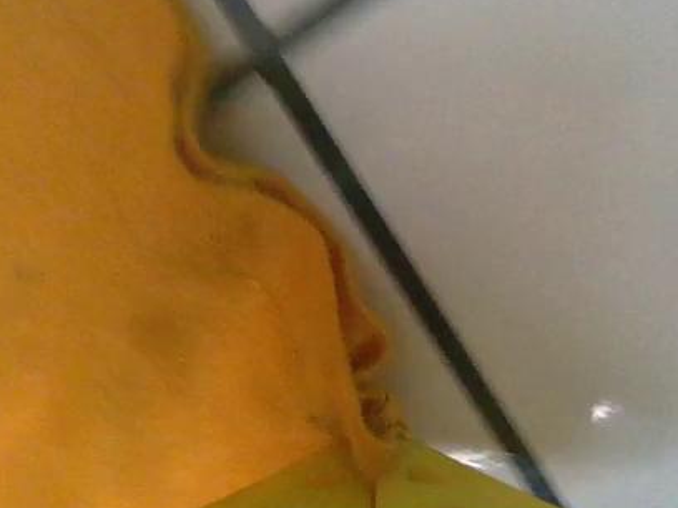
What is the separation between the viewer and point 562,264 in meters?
0.085

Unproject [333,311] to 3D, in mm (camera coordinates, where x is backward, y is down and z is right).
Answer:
(-90, 8, -1)

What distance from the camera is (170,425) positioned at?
0.107 meters

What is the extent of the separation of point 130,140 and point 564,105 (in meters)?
0.058

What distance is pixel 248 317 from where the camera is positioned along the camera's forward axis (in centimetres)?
9.7

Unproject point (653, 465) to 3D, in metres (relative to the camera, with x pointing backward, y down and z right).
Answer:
(-0.090, 0.030, 0.044)

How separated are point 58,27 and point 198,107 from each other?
22 mm

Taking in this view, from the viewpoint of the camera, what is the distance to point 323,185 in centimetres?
9.0

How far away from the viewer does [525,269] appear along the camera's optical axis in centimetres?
8.6

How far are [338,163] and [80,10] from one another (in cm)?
4.0

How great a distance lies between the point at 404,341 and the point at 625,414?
3.2 centimetres

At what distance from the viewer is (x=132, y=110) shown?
9.1 cm

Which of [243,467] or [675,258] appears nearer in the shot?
[675,258]

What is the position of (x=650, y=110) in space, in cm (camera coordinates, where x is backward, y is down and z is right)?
(-7.5, -1.7, 3.7)

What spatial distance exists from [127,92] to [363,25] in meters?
0.034

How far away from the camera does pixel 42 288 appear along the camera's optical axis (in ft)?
0.349

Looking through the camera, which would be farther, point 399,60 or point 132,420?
point 132,420

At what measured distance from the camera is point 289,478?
7.9 cm

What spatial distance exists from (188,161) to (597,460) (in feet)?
0.235

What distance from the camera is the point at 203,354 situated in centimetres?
10.1
